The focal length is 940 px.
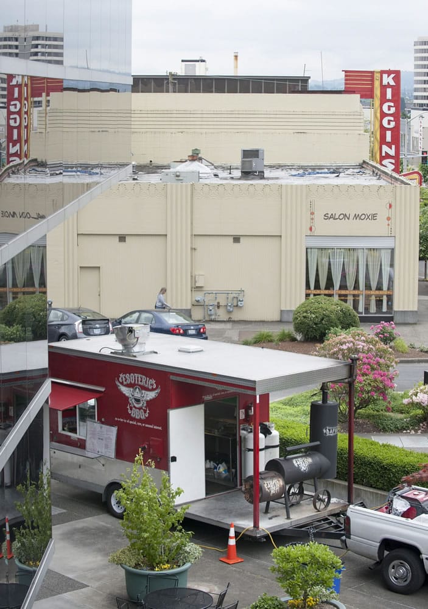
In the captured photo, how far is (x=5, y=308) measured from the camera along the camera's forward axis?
321 inches

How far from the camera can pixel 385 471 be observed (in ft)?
49.9

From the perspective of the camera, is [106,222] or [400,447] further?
[106,222]

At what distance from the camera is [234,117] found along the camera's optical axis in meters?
52.4

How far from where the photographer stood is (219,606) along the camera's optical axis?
1100cm

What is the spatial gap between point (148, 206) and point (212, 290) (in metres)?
4.05

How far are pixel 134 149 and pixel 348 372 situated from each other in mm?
39054

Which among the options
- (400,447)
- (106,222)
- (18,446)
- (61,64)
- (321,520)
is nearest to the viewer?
(18,446)

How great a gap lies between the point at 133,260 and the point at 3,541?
2896 cm

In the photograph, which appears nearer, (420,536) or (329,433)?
(420,536)

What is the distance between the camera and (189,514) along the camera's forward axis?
14219mm

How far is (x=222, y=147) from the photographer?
52.2 metres

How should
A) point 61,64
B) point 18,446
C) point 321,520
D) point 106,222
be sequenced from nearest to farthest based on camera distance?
point 18,446, point 61,64, point 321,520, point 106,222

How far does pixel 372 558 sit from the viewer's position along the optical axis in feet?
42.2

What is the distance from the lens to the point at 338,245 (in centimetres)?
3609

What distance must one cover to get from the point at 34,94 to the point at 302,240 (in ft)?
86.9

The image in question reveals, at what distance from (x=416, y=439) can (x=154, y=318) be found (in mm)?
10616

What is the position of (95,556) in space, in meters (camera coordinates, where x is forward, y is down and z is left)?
(13.68, 3.67, 1.73)

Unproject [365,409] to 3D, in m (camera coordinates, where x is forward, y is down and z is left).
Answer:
(21.27, 2.37, -3.43)

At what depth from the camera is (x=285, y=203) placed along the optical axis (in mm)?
35750

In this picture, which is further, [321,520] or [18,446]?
[321,520]

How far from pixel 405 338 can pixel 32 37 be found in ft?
82.8

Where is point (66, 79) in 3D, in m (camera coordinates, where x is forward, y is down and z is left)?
(12.88, -3.08, 2.02)
